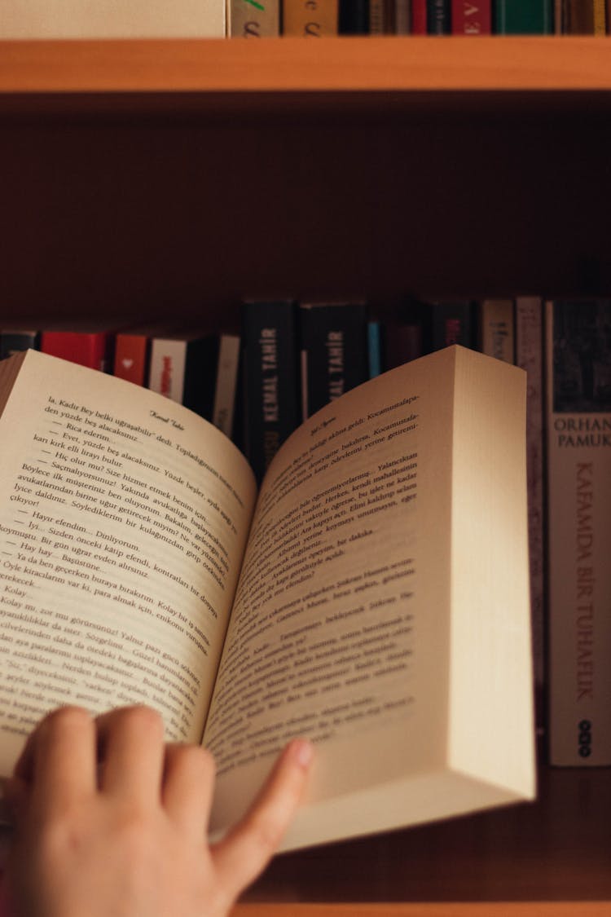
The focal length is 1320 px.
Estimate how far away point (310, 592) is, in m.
0.507
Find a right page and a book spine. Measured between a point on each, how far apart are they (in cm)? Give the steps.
Right page: at (388, 608), depth: about 47.9 cm
Book spine: at (534, 469), depth: about 60.3 cm
Offset across the image: about 9.0 cm
Depth offset = 60.3 - 47.9 = 12.4 cm
Distance = sqrt(offset across the image^2 + depth offset^2) = sqrt(9.0^2 + 12.4^2) = 15.3 cm
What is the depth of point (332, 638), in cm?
48.5
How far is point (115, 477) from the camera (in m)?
0.544
